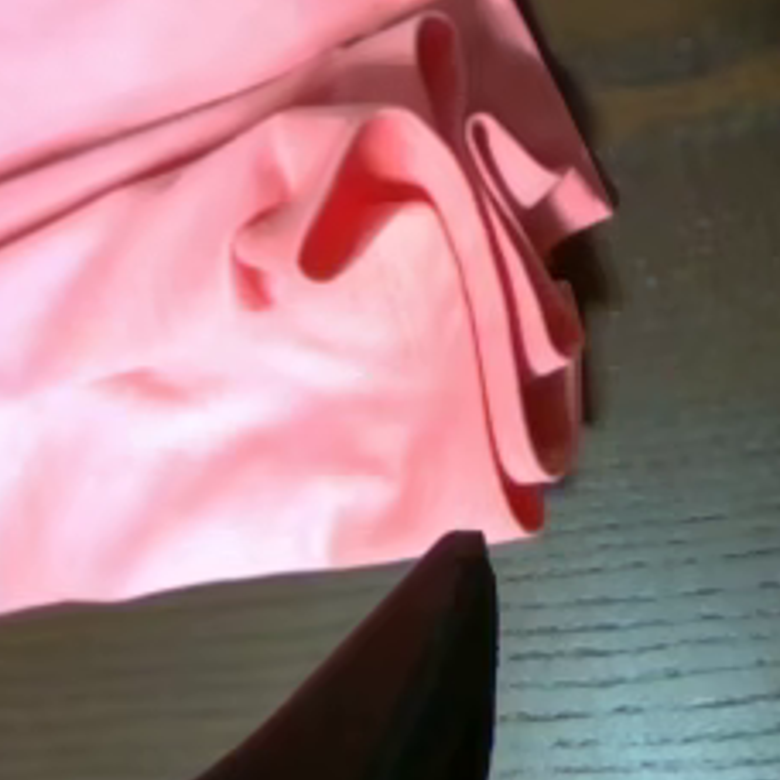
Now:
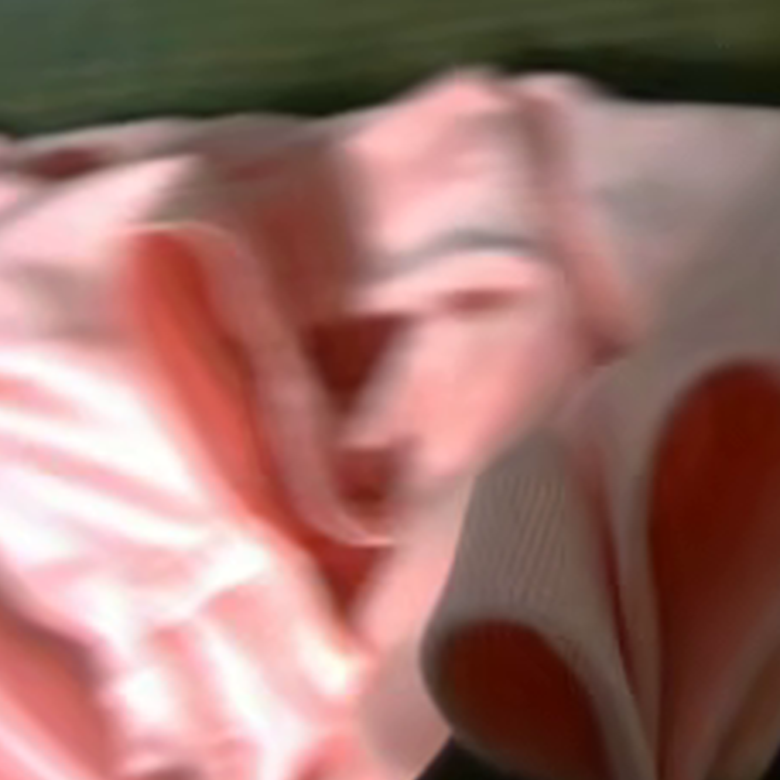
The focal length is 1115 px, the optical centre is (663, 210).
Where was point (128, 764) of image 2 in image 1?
hidden
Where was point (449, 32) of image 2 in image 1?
out of view
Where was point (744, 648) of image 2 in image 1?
on the gripper
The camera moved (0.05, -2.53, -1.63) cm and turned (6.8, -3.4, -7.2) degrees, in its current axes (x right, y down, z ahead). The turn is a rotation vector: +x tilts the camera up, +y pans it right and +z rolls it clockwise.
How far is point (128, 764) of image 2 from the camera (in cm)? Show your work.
In image 1: hidden, so can't triangulate
Depth ~ 23.0 cm
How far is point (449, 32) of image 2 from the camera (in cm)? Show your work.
In image 1: out of view, so can't triangulate
Depth ~ 25.3 cm
